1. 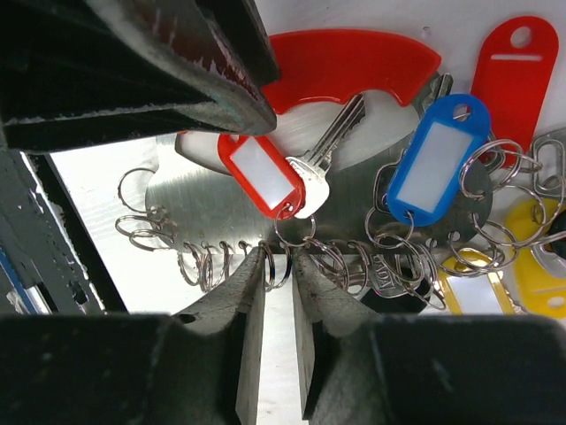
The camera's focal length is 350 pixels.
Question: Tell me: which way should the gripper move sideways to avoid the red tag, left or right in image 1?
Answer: left

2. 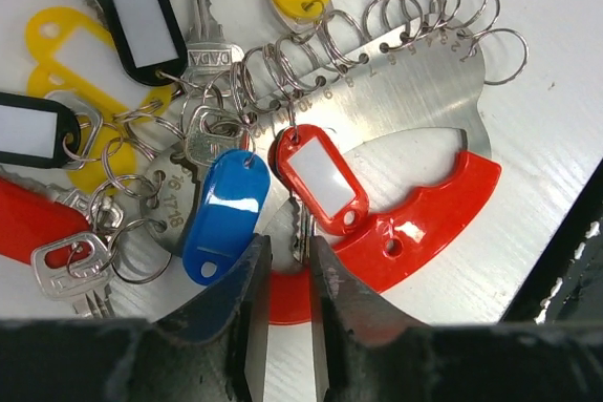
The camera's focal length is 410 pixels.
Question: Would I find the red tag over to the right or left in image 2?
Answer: left

